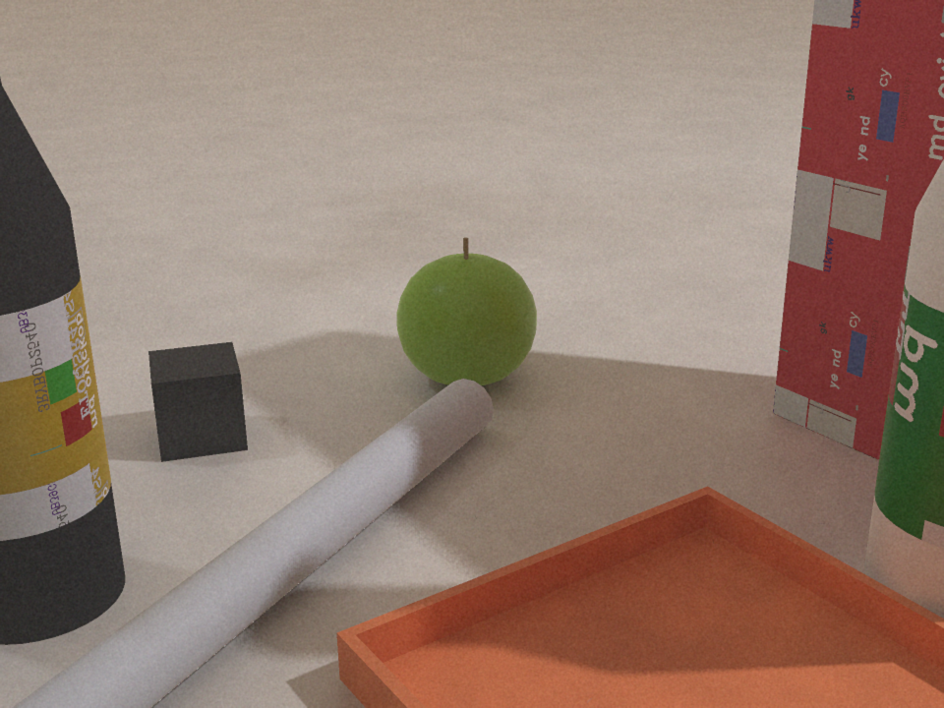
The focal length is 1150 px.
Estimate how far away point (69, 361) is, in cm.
36.3
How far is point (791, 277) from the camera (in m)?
0.508
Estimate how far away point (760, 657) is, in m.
0.367
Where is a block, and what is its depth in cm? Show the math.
Position in the image: (198, 401)
Edges: (192, 346), (204, 455)
Size in pixels = √((204 − 192)² + (455 − 346)²) = 110 px
True size ≈ 5.0 cm
Depth = focal length × true size ÷ size in pixels = 1150 × 5.0 ÷ 110 = 52.3 cm
